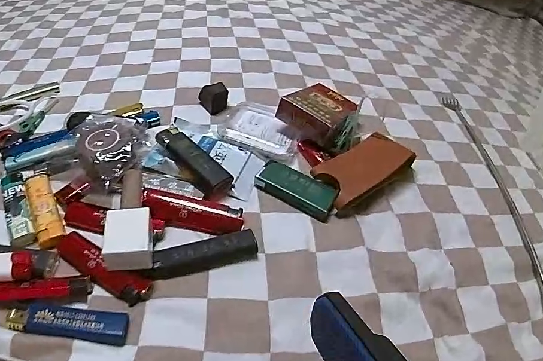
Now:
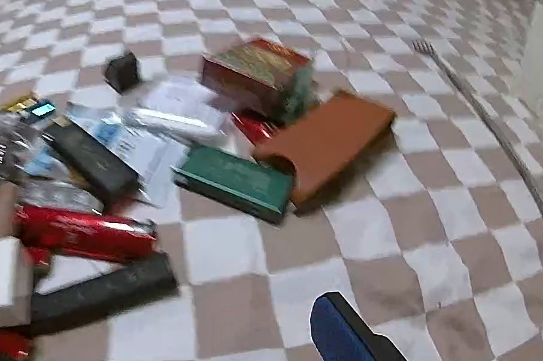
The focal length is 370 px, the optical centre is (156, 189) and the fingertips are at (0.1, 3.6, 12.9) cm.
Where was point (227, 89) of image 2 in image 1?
[294, 122]
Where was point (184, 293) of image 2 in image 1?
[261, 258]
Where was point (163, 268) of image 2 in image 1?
[250, 238]
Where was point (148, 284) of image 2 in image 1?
[239, 249]
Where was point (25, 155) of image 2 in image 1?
[143, 152]
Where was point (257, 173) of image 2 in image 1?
[312, 185]
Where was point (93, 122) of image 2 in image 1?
[194, 133]
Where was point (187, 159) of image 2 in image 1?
[263, 169]
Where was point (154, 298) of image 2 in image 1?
[240, 259]
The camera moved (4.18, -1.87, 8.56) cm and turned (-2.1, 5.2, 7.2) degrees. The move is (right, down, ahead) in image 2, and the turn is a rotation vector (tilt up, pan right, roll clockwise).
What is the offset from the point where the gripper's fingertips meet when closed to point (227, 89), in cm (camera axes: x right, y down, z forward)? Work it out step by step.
Match in image 1: (294, 122)
Lens distortion: too large to triangulate
Depth ≈ 23.8 cm
Right of the camera ≈ 4.7 cm
Down from the camera ≈ -6.7 cm
From the fingertips = (right, down, depth) - fingertips = (4.7, -6.7, 23.8) - (0.1, 3.6, 12.9) = (4.6, -10.3, 10.9) cm
Would closing now pinch that exact spot? no
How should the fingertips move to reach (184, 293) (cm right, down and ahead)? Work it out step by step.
Match in image 1: (261, 258)
Lens distortion: small
With the camera's turn undone = (261, 258) rotated by (2.1, -5.2, -7.2) degrees = (232, 232)
Parallax in y = 232 - 293 = -61 px
Pixels from centre = 232 - 189 = 43 px
Depth = (focal length · move down - pixels from centre · move ahead) / parallax = (370 · (-1.87) - 43 · 8.56) / (-61) = (-691.9 - 368.08) / (-61) = -1059.98 / (-61) = 17.4 cm
Right of the camera = (x - centre x) · depth / focal length = (184 - 156) · 17.4 / 370 = 1.3 cm
Down from the camera = (y - centre y) · depth / focal length = (293 - 189) · 17.4 / 370 = 4.9 cm
From the fingertips = (right, down, depth) - fingertips = (1.3, 4.9, 17.4) - (0.1, 3.6, 12.9) = (1.2, 1.3, 4.5) cm
Would closing now pinch that exact spot? no
